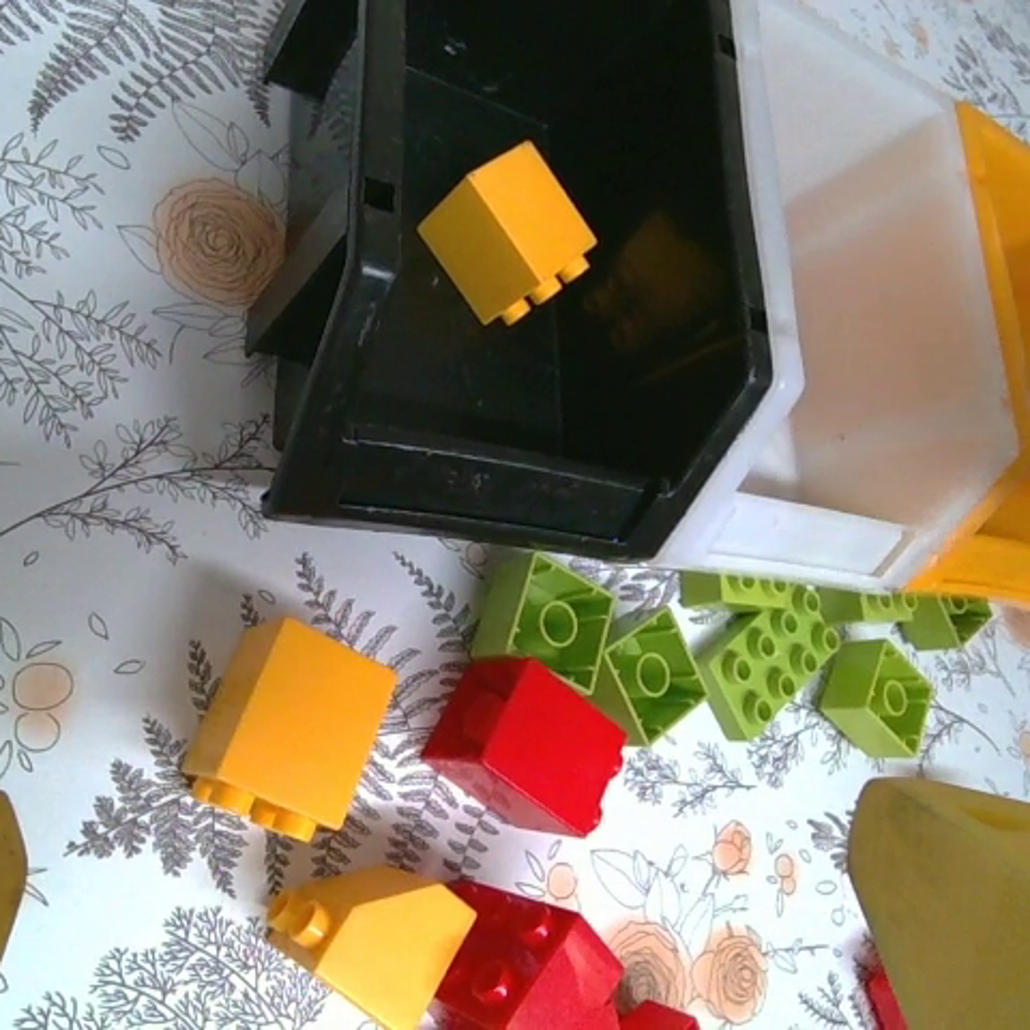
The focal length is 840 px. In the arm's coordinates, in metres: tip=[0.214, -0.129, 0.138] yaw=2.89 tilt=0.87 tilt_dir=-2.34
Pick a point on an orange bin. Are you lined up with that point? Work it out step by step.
Orange bin: pixel (1024, 548)
Spot straight below the gripper: (166, 789)
Offset right in the image ≈ 0.319 m
Offset up in the image ≈ 0.082 m
Image right, in the arm's axes = (cos(yaw), sin(yaw)) = (cos(2.89), sin(2.89)) = (-0.969, 0.249)
Image up, in the arm's axes = (-sin(yaw), cos(yaw)) = (-0.249, -0.969)
Move = offset right · image right + offset up · image up = 0.319 · (-0.969, 0.249) + 0.082 · (-0.249, -0.969) = (-0.330, 0.000) m
New position = tip + move = (0.214, -0.129) + (-0.330, 0.000) = (-0.116, -0.129) m
Length of the move = √((-0.330)² + 0.000²) = 0.330 m
Lined up (within 0.02 m)? 0.330 ≥ 0.02, so no
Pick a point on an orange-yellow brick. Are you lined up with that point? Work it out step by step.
Orange-yellow brick: pixel (275, 756)
Spot straight below the gripper: (166, 789)
Offset right in the image ≈ 0.015 m
Offset up in the image ≈ 0.007 m
Image right, in the arm's axes = (cos(yaw), sin(yaw)) = (cos(2.89), sin(2.89)) = (-0.969, 0.249)
Image up, in the arm's axes = (-sin(yaw), cos(yaw)) = (-0.249, -0.969)
Move = offset right · image right + offset up · image up = 0.015 · (-0.969, 0.249) + 0.007 · (-0.249, -0.969) = (-0.016, -0.003) m
New position = tip + move = (0.214, -0.129) + (-0.016, -0.003) = (0.198, -0.132) m
Length of the move = √((-0.016)² + (-0.003)²) = 0.016 m
Lined up (within 0.02 m)? 0.016 < 0.02, so yes
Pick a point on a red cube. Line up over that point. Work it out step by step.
Red cube: pixel (520, 739)
Spot straight below the gripper: (166, 789)
Offset right in the image ≈ 0.080 m
Offset up in the image ≈ 0.010 m
Image right, in the arm's axes = (cos(yaw), sin(yaw)) = (cos(2.89), sin(2.89)) = (-0.969, 0.249)
Image up, in the arm's axes = (-sin(yaw), cos(yaw)) = (-0.249, -0.969)
Move = offset right · image right + offset up · image up = 0.080 · (-0.969, 0.249) + 0.010 · (-0.249, -0.969) = (-0.080, 0.010) m
New position = tip + move = (0.214, -0.129) + (-0.080, 0.010) = (0.134, -0.119) m
Length of the move = √((-0.080)² + 0.010²) = 0.081 m
Lined up to begin with (within 0.02 m)? 0.081 ≥ 0.02, so no
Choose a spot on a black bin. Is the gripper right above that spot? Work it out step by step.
Black bin: pixel (567, 430)
Spot straight below the gripper: (166, 789)
Offset right in the image ≈ 0.121 m
Offset up in the image ≈ 0.109 m
Image right, in the arm's axes = (cos(yaw), sin(yaw)) = (cos(2.89), sin(2.89)) = (-0.969, 0.249)
Image up, in the arm's axes = (-sin(yaw), cos(yaw)) = (-0.249, -0.969)
Move = offset right · image right + offset up · image up = 0.121 · (-0.969, 0.249) + 0.109 · (-0.249, -0.969) = (-0.144, -0.075) m
New position = tip + move = (0.214, -0.129) + (-0.144, -0.075) = (0.070, -0.204) m
Length of the move = √((-0.144)² + (-0.075)²) = 0.162 m
Lined up (within 0.02 m)? 0.162 ≥ 0.02, so no
